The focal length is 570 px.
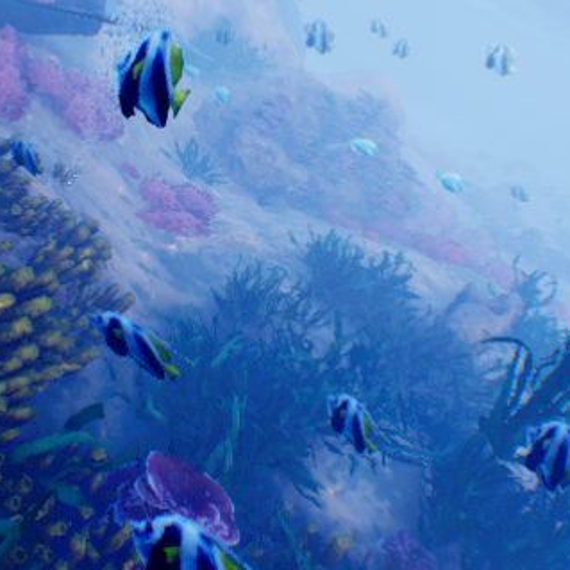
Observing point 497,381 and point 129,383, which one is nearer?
point 129,383

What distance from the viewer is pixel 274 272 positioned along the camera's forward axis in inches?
433

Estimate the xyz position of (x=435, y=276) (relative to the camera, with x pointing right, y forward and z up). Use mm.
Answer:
(3624, 15191, 347)

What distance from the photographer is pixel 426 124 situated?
194 ft

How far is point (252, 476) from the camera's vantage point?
26.3 feet

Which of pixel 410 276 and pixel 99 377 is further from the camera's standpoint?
pixel 410 276

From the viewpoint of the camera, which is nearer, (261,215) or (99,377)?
(99,377)

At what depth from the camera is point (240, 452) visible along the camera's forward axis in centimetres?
743

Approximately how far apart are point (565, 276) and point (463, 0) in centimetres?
4901

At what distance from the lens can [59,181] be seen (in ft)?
30.3

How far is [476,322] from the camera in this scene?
40.6 feet

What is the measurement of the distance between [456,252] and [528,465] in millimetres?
11899

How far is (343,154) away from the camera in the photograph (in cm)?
1820

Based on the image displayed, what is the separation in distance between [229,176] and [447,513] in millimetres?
10336

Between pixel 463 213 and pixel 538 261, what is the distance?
434 cm

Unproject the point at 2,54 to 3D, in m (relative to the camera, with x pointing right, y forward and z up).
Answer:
(-4.85, 8.77, 3.95)

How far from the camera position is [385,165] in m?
20.1

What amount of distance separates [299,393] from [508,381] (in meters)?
2.71

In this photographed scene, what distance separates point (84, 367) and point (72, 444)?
1.39 meters

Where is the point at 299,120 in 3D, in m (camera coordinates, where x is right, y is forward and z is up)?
(0.44, 18.97, 5.59)

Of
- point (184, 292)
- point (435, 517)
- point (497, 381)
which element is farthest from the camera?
point (497, 381)

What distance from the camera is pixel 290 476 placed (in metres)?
8.24

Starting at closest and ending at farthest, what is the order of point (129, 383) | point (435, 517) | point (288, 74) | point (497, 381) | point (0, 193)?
point (0, 193)
point (129, 383)
point (435, 517)
point (497, 381)
point (288, 74)
